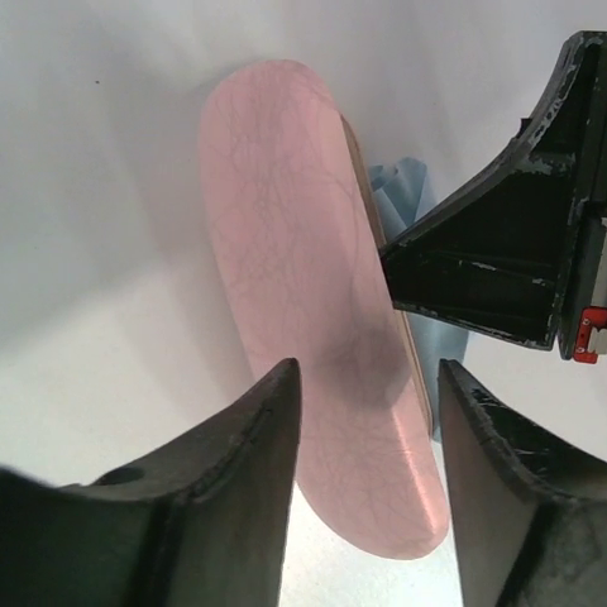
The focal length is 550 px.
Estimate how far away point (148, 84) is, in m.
0.190
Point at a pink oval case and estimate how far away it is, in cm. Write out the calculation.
Position in the image: (318, 316)
Opposite edges: (249, 66), (384, 555)
Span in pixels = √((384 - 249)² + (555 - 66)²) = 507 px
Real span ≈ 15.3 cm
Distance from the camera = focal length × real span / span in pixels = 550 × 15.3 / 507 = 16.6 cm
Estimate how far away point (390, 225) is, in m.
0.231
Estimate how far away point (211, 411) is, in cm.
20.3
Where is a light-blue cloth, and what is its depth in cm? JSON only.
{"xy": [406, 201], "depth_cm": 24.3}
